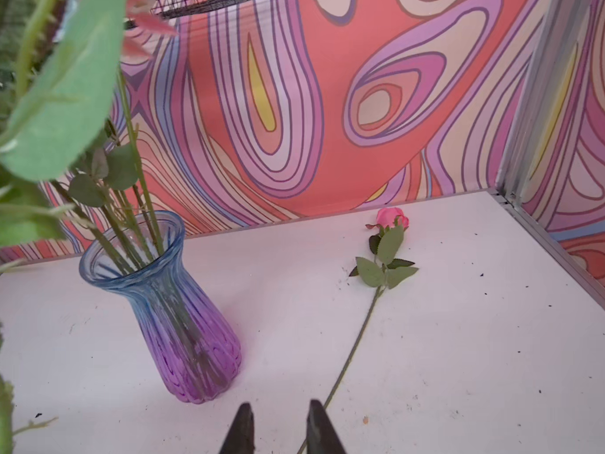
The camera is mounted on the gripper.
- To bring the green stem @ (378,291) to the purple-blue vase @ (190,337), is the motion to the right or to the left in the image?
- Left.
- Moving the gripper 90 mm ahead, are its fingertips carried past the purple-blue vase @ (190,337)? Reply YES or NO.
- NO.
